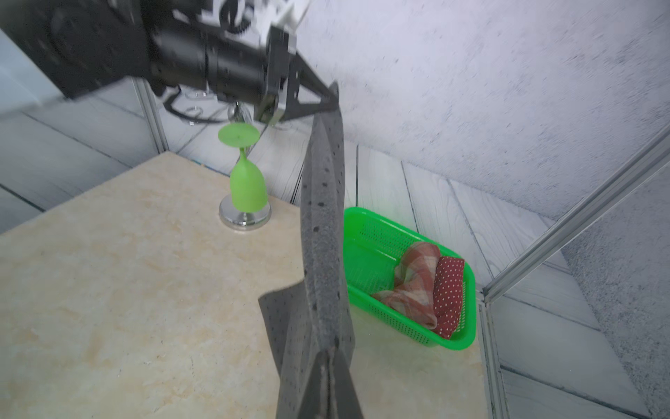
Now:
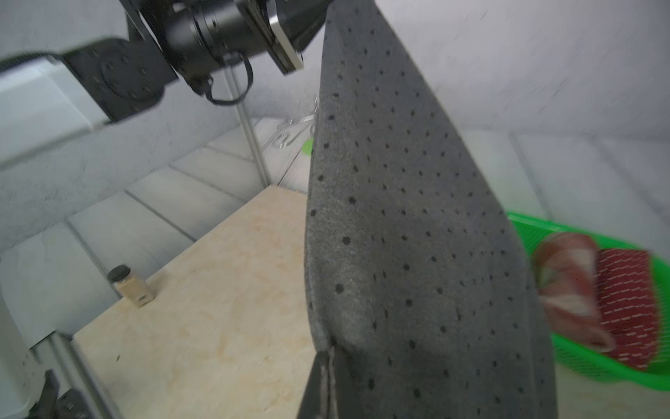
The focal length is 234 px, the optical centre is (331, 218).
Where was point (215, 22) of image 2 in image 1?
moved
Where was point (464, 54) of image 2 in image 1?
[381, 87]
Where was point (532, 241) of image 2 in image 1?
[404, 245]
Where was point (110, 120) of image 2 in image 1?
moved
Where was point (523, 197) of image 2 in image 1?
[403, 211]
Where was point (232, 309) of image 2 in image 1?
[110, 304]
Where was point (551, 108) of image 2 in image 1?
[429, 151]
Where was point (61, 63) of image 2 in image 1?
moved
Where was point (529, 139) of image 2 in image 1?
[413, 170]
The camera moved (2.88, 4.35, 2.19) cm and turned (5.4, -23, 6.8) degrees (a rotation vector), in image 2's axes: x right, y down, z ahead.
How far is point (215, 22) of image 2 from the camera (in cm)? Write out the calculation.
In image 1: it moved, so can't triangulate
Estimated depth ~ 22.1 cm
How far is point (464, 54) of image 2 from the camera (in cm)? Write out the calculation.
In image 1: (381, 87)
Lens distortion: small, but non-square pixels can throw off triangulation
Estimated depth ~ 45.2 cm
